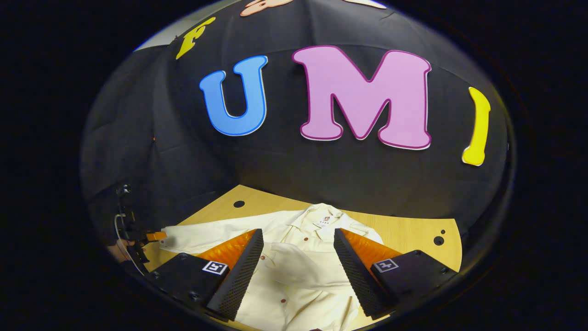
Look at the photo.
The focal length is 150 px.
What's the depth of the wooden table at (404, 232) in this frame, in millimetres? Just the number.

374

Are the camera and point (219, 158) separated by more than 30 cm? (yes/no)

Yes.

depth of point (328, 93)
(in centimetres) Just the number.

31.4

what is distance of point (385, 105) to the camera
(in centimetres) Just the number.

27.4

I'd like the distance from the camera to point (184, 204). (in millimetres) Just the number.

719

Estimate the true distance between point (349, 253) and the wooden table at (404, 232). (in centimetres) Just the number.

48.8

